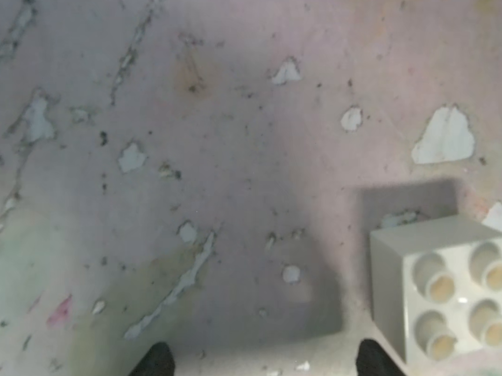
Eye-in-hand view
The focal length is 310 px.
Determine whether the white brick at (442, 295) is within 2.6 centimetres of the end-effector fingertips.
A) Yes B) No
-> B
